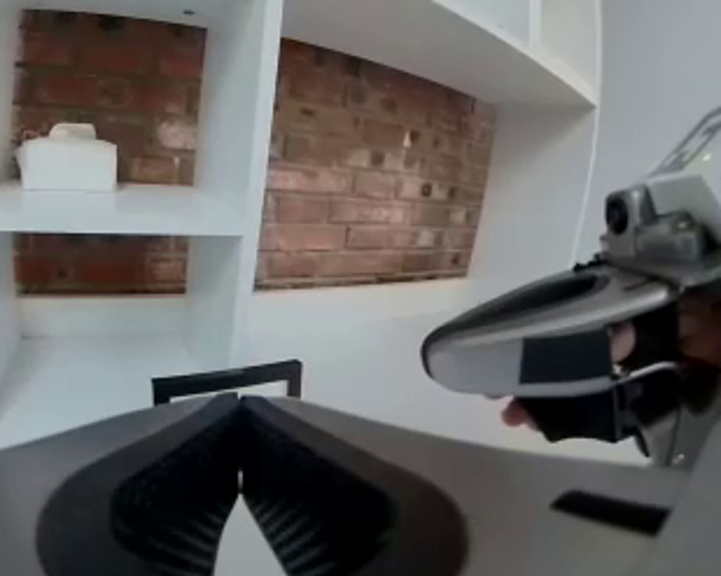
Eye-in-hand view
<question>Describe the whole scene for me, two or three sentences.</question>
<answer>White shelving with red-brown brick showing at the back fills most of the view, and a white object with a raised top sits on a shelf at the left. A gripper with dark ribbed fingers is at the bottom, with a black frame-like object just beyond it. On the right, a hand is partly visible behind a grey and black device.</answer>
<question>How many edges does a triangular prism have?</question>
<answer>Nine edges</answer>
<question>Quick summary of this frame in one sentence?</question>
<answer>A wrist-style camera view looks past dark ribbed gripper fingers at white shelving with brick-patterned backing, with a hand-held grey and black device on the right.</answer>
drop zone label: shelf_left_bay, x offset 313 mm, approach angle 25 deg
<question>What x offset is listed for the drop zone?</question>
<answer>313 mm</answer>
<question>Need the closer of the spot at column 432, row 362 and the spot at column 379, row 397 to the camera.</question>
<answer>spot at column 432, row 362</answer>
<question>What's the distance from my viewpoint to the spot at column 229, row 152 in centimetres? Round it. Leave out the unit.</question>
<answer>30</answer>
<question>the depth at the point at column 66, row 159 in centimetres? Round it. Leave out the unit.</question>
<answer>25</answer>
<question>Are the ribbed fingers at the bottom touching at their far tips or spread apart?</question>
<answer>Their far tips are together.</answer>
